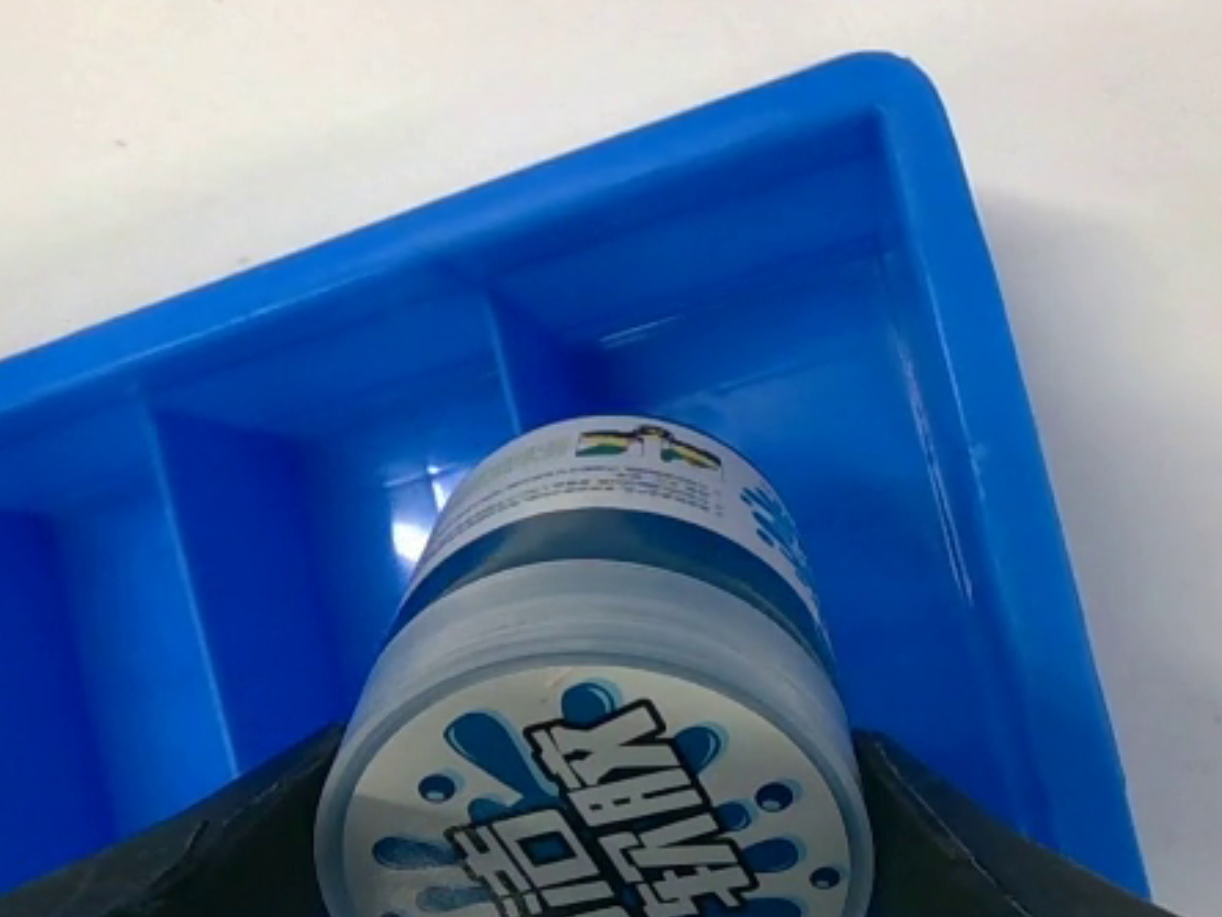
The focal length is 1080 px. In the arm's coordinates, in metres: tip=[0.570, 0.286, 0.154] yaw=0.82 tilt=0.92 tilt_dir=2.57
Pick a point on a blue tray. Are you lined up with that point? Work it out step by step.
Blue tray: at (53, 587)
Where the gripper would land if it went straight down: (601, 753)
Gap right in the picture ≈ -0.191 m
Gap up in the picture ≈ 0.030 m
Picture right, in the arm's axes = (cos(yaw), sin(yaw)) = (cos(0.82), sin(0.82)) = (0.682, 0.731)
Picture up, in the arm's axes = (-sin(yaw), cos(yaw)) = (-0.731, 0.682)
Move = gap right × picture right + gap up × picture up = -0.191 × (0.682, 0.731) + 0.030 × (-0.731, 0.682) = (-0.152, -0.119) m
Target = tip + move = (0.570, 0.286) + (-0.152, -0.119) = (0.418, 0.167) m
Length of the move = √((-0.152)² + (-0.119)²) = 0.193 m
Lined up (within 0.02 m)? 0.193 ≥ 0.02, so no
